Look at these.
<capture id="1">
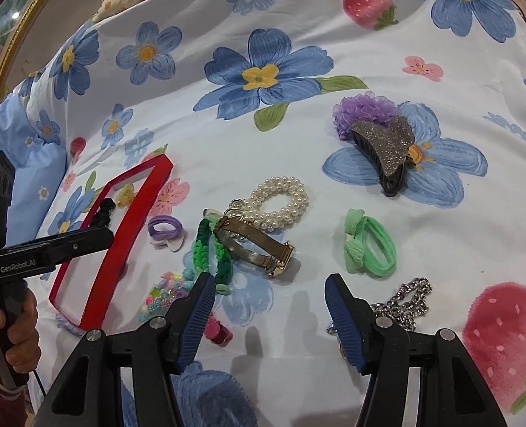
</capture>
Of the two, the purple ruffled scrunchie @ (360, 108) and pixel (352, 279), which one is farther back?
purple ruffled scrunchie @ (360, 108)

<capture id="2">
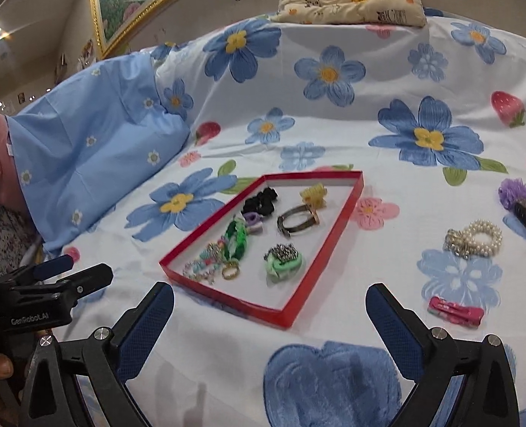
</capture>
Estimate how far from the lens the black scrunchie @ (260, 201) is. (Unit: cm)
40.4

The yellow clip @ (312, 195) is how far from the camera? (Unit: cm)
34.9

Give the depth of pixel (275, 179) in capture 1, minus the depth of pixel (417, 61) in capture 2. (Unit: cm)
-16.4

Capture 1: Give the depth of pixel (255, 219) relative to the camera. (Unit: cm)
21.4

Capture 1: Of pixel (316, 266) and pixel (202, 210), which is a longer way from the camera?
pixel (202, 210)

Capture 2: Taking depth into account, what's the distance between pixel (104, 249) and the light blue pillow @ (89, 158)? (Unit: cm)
44.1

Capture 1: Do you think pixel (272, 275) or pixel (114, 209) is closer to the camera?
pixel (272, 275)

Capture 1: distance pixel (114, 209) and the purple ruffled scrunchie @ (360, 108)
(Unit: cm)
43.4

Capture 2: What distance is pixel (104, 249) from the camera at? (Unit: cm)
40.7

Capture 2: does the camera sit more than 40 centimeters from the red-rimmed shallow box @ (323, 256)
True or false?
false

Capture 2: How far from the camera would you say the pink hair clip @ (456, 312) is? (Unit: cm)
13.7

